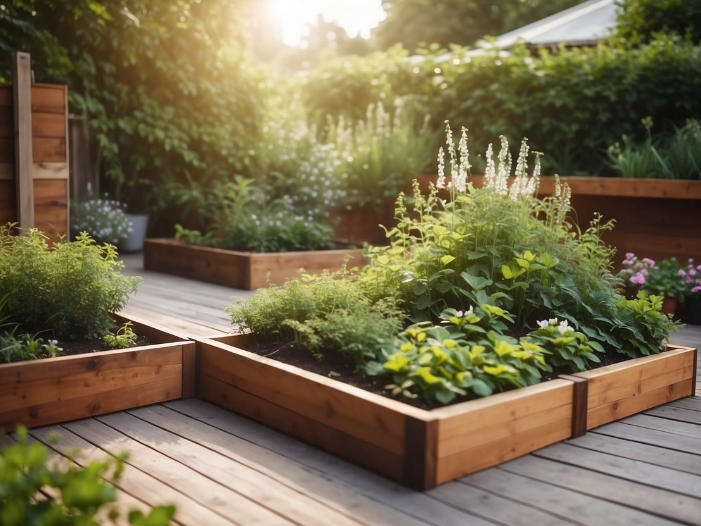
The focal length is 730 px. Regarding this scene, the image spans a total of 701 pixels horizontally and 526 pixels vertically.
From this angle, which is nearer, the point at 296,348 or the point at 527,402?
the point at 527,402

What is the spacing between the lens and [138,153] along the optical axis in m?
7.89

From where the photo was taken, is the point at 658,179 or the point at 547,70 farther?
the point at 547,70

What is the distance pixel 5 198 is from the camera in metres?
4.89

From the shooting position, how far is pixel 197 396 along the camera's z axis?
3.15 m

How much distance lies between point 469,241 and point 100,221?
490 centimetres

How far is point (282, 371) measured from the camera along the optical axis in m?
2.71

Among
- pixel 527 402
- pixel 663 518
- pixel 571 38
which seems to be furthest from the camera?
pixel 571 38

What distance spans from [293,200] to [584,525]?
5.42 metres

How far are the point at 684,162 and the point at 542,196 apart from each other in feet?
3.99

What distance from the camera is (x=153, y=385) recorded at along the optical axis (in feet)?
9.90

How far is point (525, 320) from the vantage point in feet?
10.9

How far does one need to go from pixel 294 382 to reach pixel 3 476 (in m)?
1.32

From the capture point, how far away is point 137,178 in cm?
813

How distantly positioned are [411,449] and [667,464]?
93cm

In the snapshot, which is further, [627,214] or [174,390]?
[627,214]

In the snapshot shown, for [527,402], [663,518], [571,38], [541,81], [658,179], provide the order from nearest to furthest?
1. [663,518]
2. [527,402]
3. [658,179]
4. [541,81]
5. [571,38]

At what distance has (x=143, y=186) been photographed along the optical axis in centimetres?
827

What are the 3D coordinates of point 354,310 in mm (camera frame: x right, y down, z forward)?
(18, 195, 2982)

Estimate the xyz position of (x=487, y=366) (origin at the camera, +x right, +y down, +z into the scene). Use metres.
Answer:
(0.49, 0.37, 2.61)

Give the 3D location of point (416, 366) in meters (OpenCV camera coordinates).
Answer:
(0.23, 0.36, 2.55)

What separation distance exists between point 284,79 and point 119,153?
254 centimetres

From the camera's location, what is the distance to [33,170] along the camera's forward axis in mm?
4954
